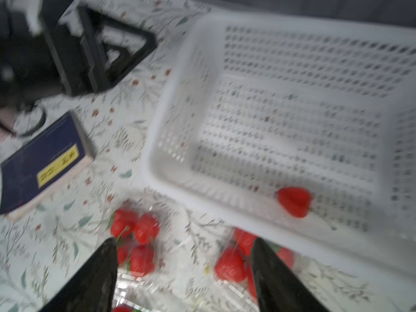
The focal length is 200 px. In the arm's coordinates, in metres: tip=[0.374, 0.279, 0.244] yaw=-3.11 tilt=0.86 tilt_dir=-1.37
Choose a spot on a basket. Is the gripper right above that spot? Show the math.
Basket: at (171, 100)
Spot straight below the gripper: (216, 231)
Offset right in the image ≈ -0.045 m
Offset up in the image ≈ 0.155 m
Image right, in the arm's axes = (cos(yaw), sin(yaw)) = (cos(-3.11), sin(-3.11)) = (-1.000, -0.032)
Image up, in the arm's axes = (-sin(yaw), cos(yaw)) = (0.032, -1.000)
Move = offset right * image right + offset up * image up = -0.045 * (-1.000, -0.032) + 0.155 * (0.032, -1.000) = (0.050, -0.154) m
New position = tip + move = (0.374, 0.279) + (0.050, -0.154) = (0.424, 0.125) m
Length of the move = sqrt(0.050^2 + (-0.154)^2) = 0.162 m
Lined up (within 0.02 m)? 0.162 >= 0.02, so no
